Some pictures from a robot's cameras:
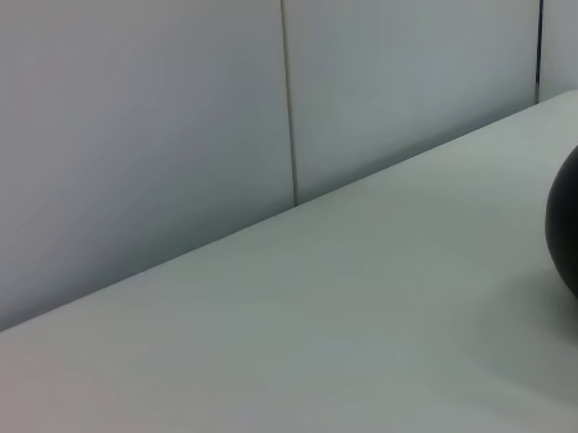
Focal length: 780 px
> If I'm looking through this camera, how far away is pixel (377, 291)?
412 mm
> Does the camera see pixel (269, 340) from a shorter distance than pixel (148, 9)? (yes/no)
yes
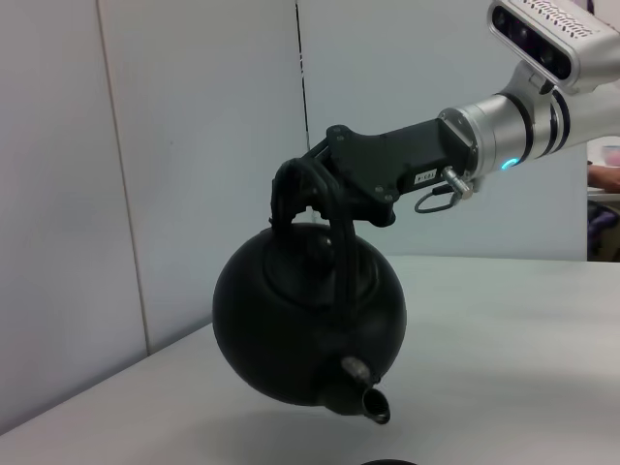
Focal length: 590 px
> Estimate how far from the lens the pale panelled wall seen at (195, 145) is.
692 mm
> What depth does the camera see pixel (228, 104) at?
745 mm
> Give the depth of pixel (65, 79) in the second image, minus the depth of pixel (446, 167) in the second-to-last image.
-82 mm
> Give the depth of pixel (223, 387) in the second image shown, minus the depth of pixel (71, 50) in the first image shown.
85 mm
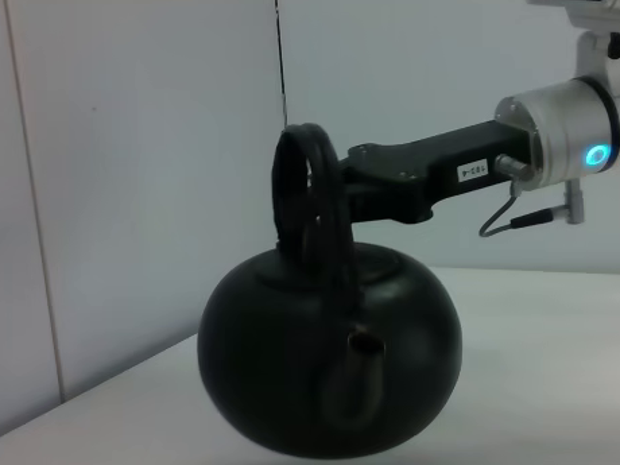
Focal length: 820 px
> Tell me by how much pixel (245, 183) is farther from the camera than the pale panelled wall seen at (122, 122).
178 mm
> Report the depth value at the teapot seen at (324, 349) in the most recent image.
354 mm
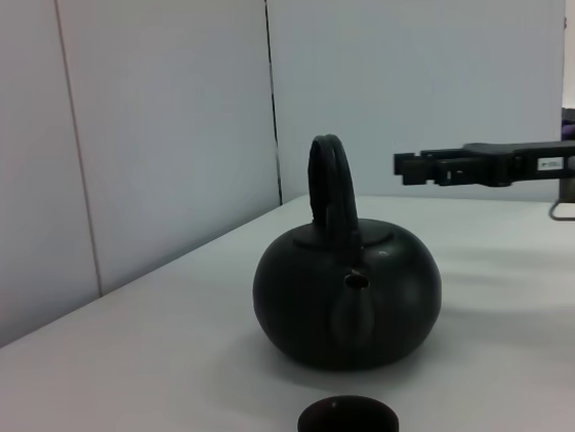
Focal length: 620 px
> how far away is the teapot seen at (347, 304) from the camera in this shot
377 mm
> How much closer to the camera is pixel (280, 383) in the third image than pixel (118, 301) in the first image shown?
68 mm
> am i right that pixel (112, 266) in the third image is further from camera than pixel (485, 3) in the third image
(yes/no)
no
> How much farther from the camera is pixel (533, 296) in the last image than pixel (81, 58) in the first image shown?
94 mm
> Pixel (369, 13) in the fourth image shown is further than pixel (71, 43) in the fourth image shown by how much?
265 mm
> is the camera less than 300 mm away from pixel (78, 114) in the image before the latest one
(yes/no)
no
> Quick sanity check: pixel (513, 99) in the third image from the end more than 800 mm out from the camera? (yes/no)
no
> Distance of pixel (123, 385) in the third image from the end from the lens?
541 mm
